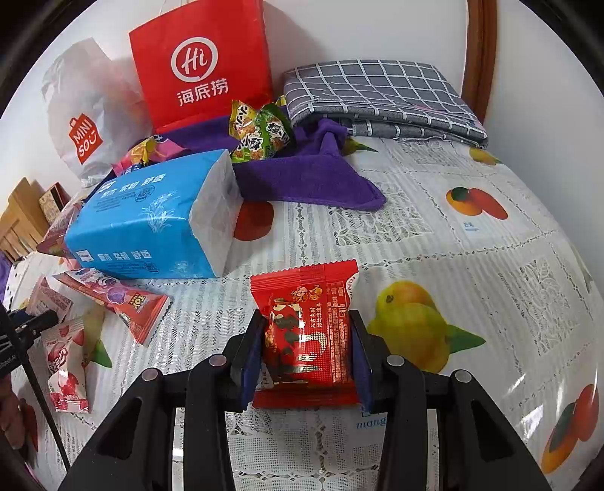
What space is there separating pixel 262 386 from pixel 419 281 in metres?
0.111

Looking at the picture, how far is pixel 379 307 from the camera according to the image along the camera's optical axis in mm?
128

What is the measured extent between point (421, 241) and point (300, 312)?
112 millimetres

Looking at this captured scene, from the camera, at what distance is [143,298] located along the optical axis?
12.6 cm

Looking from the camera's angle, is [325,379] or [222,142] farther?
[222,142]

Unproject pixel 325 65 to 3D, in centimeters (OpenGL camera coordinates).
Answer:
(3.6, 37.0, -33.7)

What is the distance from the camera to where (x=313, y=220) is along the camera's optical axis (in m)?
0.180

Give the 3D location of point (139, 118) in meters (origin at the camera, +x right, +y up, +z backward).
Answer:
(-0.320, 0.265, -0.298)

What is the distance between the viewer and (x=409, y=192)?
19.8cm

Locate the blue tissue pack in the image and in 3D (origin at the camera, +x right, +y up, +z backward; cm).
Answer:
(158, 219), at (-8.4, 2.1, -11.2)

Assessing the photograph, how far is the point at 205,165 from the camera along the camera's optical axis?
14.0 centimetres

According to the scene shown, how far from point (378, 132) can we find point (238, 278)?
0.870 feet

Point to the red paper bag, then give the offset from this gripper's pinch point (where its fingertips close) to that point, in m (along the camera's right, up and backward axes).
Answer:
[204,71], offset (-0.164, 0.331, -0.124)

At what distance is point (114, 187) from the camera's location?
143mm

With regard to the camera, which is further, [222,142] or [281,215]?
[222,142]

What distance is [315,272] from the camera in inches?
4.34

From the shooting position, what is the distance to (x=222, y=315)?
0.132 metres

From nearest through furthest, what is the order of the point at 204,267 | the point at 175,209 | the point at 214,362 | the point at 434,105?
1. the point at 214,362
2. the point at 175,209
3. the point at 204,267
4. the point at 434,105

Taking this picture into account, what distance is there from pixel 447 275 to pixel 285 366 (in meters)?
0.119

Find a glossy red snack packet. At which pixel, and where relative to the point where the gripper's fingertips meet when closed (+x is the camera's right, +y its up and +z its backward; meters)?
[305,332], offset (-0.002, 0.005, 0.034)
